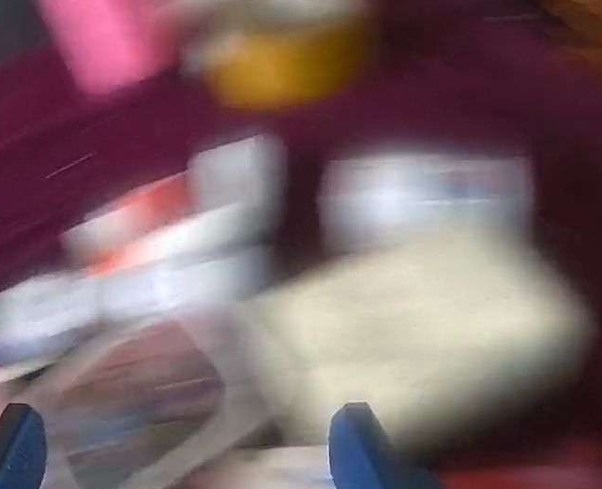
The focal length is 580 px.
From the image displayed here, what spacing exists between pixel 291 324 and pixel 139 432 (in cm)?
7.1

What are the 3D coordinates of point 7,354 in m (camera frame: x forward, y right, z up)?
(0.258, -0.145, -0.055)

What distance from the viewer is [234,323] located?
0.235 metres

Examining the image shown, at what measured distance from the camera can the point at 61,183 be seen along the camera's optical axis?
1.266 ft

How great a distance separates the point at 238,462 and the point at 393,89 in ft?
0.949

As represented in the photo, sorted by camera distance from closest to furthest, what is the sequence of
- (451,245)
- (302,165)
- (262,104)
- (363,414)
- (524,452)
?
(363,414)
(524,452)
(451,245)
(302,165)
(262,104)

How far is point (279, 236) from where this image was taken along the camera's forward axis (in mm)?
310

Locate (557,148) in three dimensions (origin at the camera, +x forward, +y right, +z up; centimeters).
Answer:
(32.4, 15.8, 5.8)

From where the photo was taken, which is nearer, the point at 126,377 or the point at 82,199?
the point at 126,377

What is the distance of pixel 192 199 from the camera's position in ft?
1.018

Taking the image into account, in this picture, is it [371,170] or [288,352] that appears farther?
[371,170]

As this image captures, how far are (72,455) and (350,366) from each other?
11.1 cm

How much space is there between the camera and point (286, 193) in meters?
0.335

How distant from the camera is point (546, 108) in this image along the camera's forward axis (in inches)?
13.91

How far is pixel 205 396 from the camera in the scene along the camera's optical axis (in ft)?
0.695

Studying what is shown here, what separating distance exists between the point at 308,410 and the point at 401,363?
1.45 inches

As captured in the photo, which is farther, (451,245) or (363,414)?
(451,245)

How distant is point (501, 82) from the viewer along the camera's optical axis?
38.1 centimetres

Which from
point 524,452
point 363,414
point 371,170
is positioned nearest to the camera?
point 363,414

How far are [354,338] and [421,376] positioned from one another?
0.029 metres

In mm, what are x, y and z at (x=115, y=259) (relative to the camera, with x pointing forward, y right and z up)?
(287, -95, -7)

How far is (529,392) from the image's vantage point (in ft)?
0.697

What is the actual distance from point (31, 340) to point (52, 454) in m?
0.076
